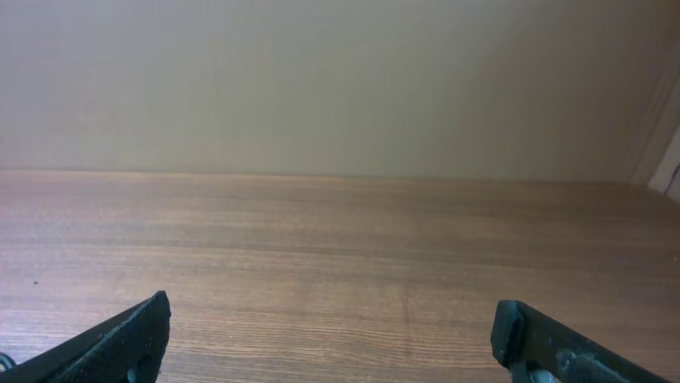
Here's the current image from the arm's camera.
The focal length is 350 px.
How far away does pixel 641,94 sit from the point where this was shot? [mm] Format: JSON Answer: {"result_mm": 556}
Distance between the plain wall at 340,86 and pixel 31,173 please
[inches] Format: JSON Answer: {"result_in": 23.5}
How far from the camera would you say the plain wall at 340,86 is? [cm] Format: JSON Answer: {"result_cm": 57.0}
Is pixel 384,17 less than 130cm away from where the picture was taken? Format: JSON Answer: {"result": true}
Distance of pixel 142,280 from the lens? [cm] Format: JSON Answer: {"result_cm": 37.9}
